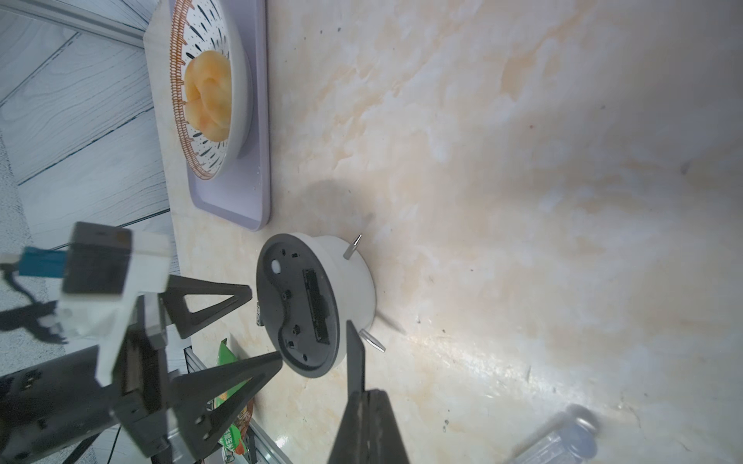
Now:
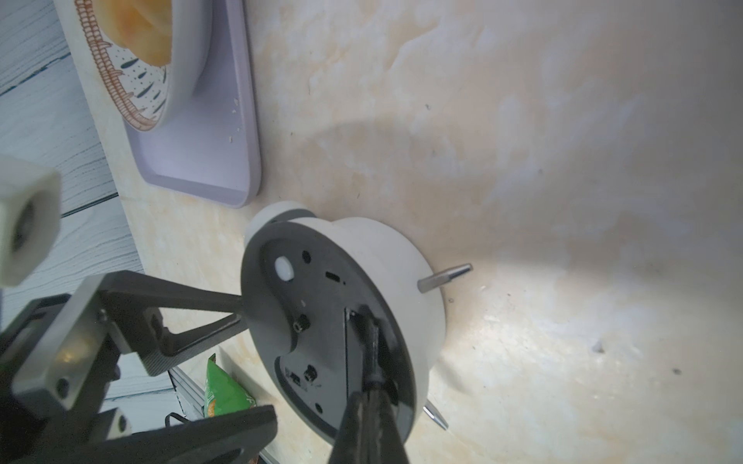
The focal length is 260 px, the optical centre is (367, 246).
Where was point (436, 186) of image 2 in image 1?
[354, 231]
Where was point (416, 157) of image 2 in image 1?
[346, 215]
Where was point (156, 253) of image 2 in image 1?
[192, 257]
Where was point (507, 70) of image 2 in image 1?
[378, 182]
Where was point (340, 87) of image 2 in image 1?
[313, 172]
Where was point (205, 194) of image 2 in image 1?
[234, 219]
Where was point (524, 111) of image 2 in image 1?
[385, 201]
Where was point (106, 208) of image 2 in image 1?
[159, 220]
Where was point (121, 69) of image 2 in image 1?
[193, 137]
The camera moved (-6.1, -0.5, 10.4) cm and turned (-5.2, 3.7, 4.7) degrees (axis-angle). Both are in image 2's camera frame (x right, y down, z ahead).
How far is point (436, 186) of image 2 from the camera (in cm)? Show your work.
In image 1: (354, 231)
Lens distortion: small
Without the rotation = (354, 231) rotated by (5.2, -3.7, -4.7) degrees = (335, 209)
Disparity in x = 335 - 436 = -101 px
Pixels from centre = 335 - 367 = -32 px
Depth = (focal length * move right - pixels from centre * move ahead) / disparity = (260 * (-6.1) - (-32) * 10.4) / (-101) = (-1586 - (-332.8)) / (-101) = -1253.2 / (-101) = 12.4 cm
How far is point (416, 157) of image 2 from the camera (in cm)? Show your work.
In image 1: (346, 215)
Lens distortion: small
Without the rotation = (346, 215) rotated by (5.2, -3.7, -4.7) degrees = (325, 193)
Disparity in x = 325 - 416 = -91 px
Pixels from centre = 325 - 367 = -42 px
Depth = (focal length * move right - pixels from centre * move ahead) / disparity = (260 * (-6.1) - (-42) * 10.4) / (-91) = (-1586 - (-436.8)) / (-91) = -1149.2 / (-91) = 12.6 cm
